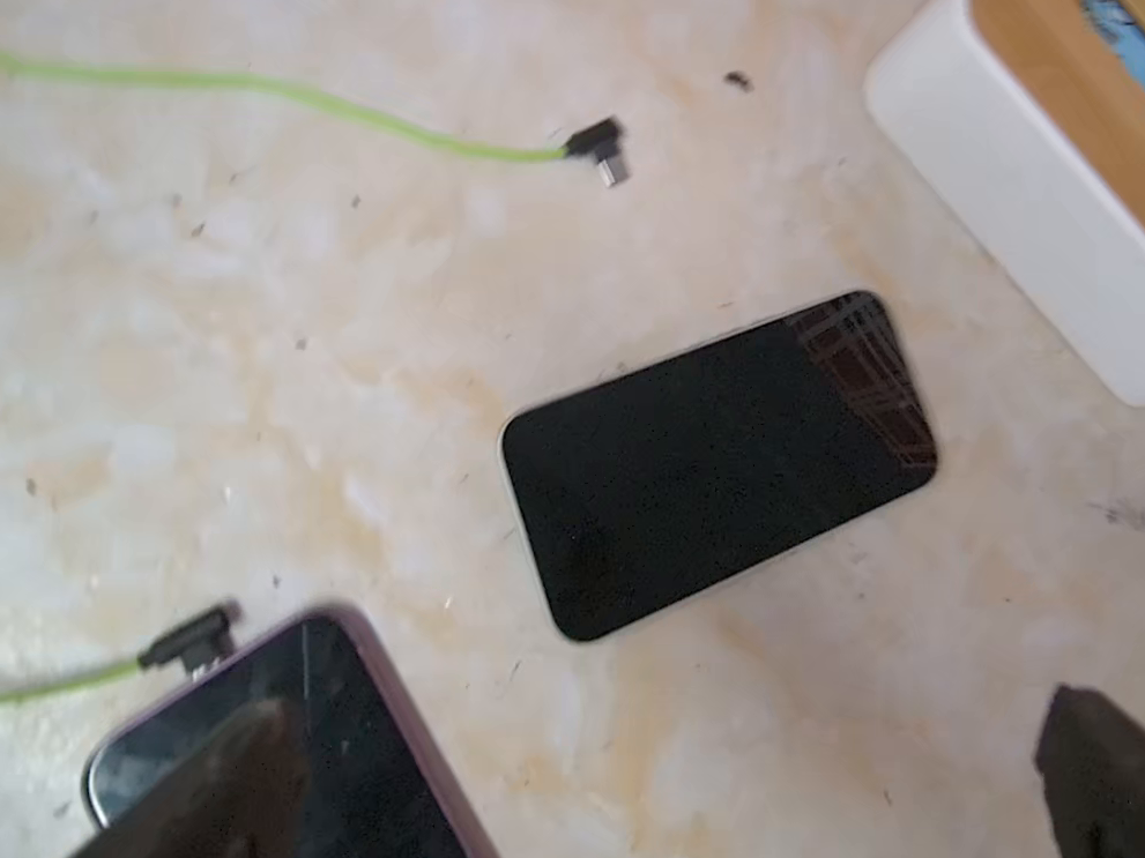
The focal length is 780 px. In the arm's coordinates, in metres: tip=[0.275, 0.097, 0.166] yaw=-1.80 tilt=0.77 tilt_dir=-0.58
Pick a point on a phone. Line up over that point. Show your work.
Phone: pixel (681, 471)
Going straight down, the gripper lands at: (506, 632)
Gap right in the picture ≈ 0.053 m
Gap up in the picture ≈ 0.047 m
Picture right, in the arm's axes = (cos(yaw), sin(yaw)) = (cos(-1.80), sin(-1.80)) = (-0.227, -0.974)
Picture up, in the arm's axes = (-sin(yaw), cos(yaw)) = (0.974, -0.227)
Move = gap right × picture right + gap up × picture up = 0.053 × (-0.227, -0.974) + 0.047 × (0.974, -0.227) = (0.034, -0.062) m
Target = tip + move = (0.275, 0.097) + (0.034, -0.062) = (0.309, 0.035) m
Distance to move = √(0.034² + (-0.062)²) = 0.071 m
Lined up already (within 0.02 m)? 0.071 ≥ 0.02, so no
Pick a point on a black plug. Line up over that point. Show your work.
Black plug: pixel (596, 140)
Going straight down, the gripper lands at: (506, 632)
Gap right in the picture ≈ 0.022 m
Gap up in the picture ≈ 0.154 m
Picture right, in the arm's axes = (cos(yaw), sin(yaw)) = (cos(-1.80), sin(-1.80)) = (-0.227, -0.974)
Picture up, in the arm's axes = (-sin(yaw), cos(yaw)) = (0.974, -0.227)
Move = gap right × picture right + gap up × picture up = 0.022 × (-0.227, -0.974) + 0.154 × (0.974, -0.227) = (0.145, -0.056) m
Target = tip + move = (0.275, 0.097) + (0.145, -0.056) = (0.420, 0.041) m
Distance to move = √(0.145² + (-0.056)²) = 0.155 m
Lined up already (within 0.02 m)? 0.155 ≥ 0.02, so no
